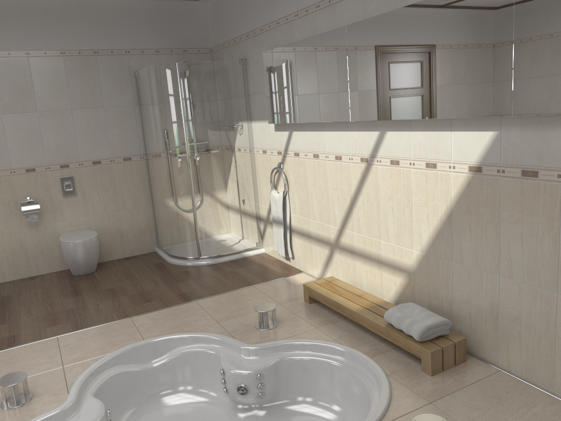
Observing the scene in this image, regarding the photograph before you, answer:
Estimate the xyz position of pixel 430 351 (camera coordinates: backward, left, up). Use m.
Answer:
(-2.50, -0.77, -0.72)

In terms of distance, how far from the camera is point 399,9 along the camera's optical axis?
8.68ft

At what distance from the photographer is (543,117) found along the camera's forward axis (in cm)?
211

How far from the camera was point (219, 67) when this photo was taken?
4.50m

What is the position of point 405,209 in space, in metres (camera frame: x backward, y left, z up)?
(-2.99, -0.77, 0.01)

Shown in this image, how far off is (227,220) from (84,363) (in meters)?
2.09

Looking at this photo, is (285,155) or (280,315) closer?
(280,315)

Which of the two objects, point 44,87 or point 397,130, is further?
point 44,87

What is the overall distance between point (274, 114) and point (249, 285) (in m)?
1.45

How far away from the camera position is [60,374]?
284cm

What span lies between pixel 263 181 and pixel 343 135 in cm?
144

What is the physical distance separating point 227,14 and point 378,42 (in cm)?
248

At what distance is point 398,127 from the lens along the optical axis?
293cm

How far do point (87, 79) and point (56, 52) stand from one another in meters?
0.36

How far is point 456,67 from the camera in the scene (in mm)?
2376

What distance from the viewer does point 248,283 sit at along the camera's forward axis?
412cm

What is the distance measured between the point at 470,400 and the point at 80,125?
4.20 m

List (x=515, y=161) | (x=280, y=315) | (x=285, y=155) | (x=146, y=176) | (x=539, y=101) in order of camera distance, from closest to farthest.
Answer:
(x=539, y=101) → (x=515, y=161) → (x=280, y=315) → (x=285, y=155) → (x=146, y=176)

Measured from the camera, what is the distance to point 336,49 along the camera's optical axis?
10.5 feet

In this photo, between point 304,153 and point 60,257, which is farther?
point 60,257

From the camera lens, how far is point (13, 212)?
15.2ft

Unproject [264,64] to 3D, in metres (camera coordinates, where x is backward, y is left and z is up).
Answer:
(-4.12, 0.13, 1.24)

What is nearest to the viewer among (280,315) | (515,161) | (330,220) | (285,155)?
(515,161)
